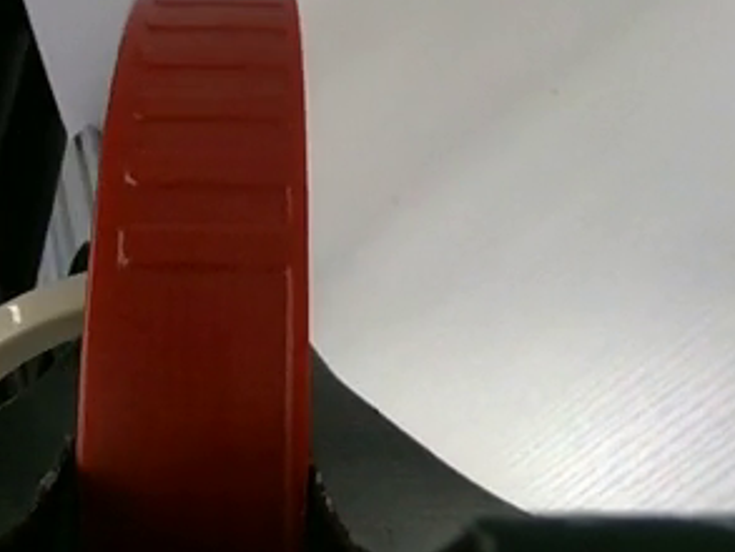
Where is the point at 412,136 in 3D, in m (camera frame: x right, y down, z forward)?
(0.026, -0.084, 0.595)

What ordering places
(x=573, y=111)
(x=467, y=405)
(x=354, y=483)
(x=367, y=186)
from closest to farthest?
(x=354, y=483)
(x=467, y=405)
(x=573, y=111)
(x=367, y=186)

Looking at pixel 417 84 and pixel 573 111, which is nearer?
pixel 573 111

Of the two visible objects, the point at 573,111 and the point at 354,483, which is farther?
the point at 573,111

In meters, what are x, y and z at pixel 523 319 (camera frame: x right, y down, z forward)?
(0.073, 0.020, 0.495)

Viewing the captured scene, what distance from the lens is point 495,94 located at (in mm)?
568

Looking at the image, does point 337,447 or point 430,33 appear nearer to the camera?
point 337,447

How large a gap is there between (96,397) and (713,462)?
373 mm

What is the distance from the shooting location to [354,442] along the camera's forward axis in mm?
95

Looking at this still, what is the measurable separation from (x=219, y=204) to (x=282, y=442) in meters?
0.023

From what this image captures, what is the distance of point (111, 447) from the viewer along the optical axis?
0.273 feet

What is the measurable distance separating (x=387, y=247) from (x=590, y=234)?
0.122 m

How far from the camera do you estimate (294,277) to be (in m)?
0.089

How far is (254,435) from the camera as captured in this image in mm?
85

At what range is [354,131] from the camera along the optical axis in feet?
2.057

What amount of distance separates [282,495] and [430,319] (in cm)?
44.7

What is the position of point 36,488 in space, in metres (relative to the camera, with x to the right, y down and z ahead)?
(-0.027, 0.017, 0.079)

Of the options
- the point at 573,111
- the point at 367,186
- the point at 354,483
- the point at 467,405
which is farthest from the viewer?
the point at 367,186

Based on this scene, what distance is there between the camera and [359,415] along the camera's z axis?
0.334ft

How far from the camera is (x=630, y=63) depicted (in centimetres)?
51.9

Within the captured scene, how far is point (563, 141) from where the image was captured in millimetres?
524

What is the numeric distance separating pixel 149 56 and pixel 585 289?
400 millimetres
